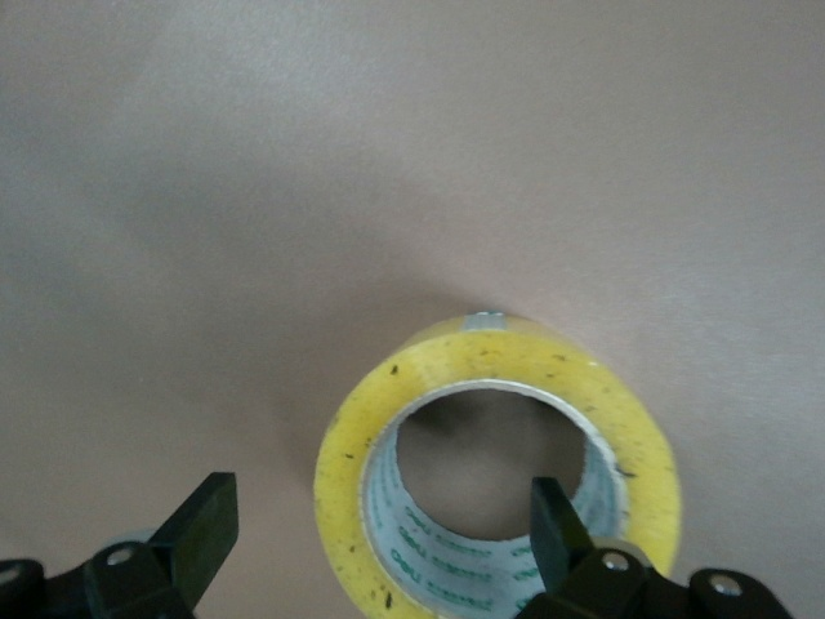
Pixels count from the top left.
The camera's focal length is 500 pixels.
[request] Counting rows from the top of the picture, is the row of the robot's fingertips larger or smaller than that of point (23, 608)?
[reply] smaller
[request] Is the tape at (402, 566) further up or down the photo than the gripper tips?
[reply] down
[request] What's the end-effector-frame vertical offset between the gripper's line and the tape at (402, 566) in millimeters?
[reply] 19 millimetres down
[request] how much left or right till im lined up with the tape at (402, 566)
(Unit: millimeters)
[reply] 6 millimetres right
